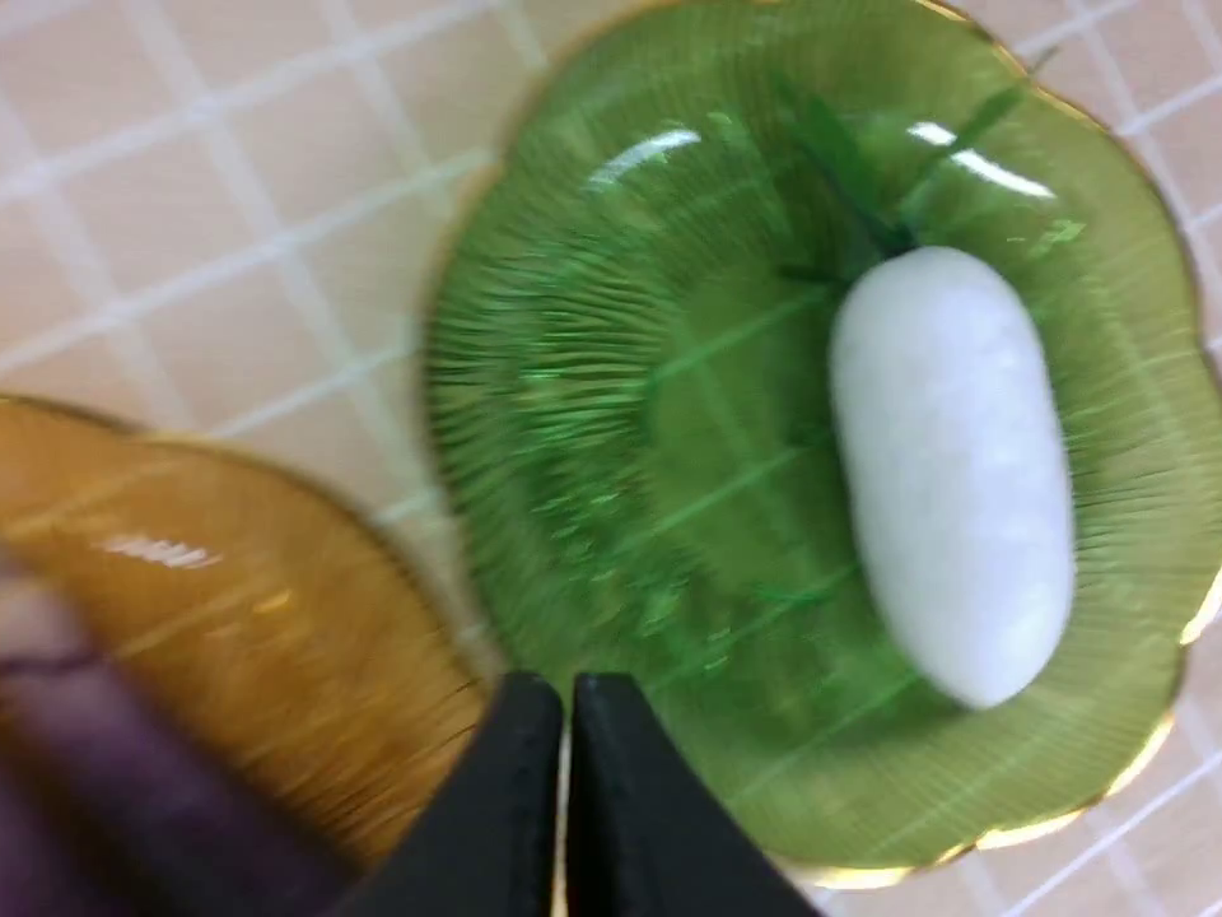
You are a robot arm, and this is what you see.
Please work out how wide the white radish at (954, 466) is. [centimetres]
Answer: around 5.9 centimetres
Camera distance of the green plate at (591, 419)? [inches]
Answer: around 11.9 inches
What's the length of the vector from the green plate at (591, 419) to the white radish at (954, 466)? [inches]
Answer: around 3.6 inches
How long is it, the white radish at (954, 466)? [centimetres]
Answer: around 11.8 centimetres
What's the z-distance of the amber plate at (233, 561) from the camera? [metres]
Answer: around 0.264 metres
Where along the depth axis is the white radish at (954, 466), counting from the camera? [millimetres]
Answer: around 283 millimetres
